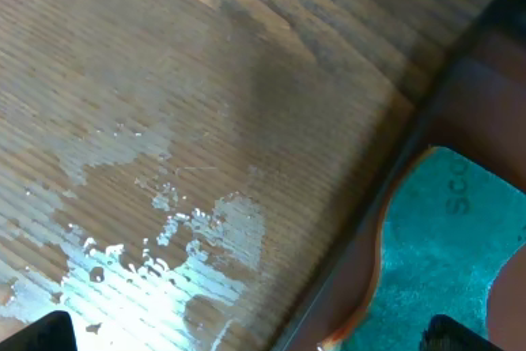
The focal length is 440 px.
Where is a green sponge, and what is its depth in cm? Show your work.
Location: (461, 221)
Endpoints: (380, 245), (485, 312)
Size in pixels = sqrt((485 - 380)^2 + (312 - 245)^2) = 125 px
True size ≈ 6.1 cm
Distance from the camera = focal length * true size / size in pixels = 440 * 6.1 / 125 = 21.5 cm
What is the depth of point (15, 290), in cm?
23.8
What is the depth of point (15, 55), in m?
0.233
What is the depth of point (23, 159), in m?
0.235
